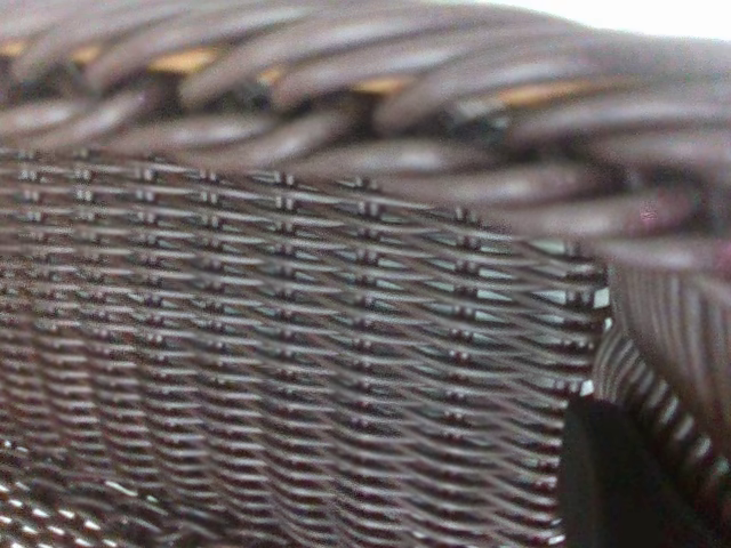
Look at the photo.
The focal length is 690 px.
the wicker wall at pixel (297,341) to point (210,414) straight line: 42 mm.
depth reading for point (59,444): 243 mm.
measured distance point (59,444) to point (127,216): 94 mm.
far object the wicker wall at pixel (297,341) vs point (81,499): Point (81,499).
point (127,216) observed depth: 201 mm.
distance from camera to point (16,352): 230 mm.
point (210,414) depth estimate: 220 mm.
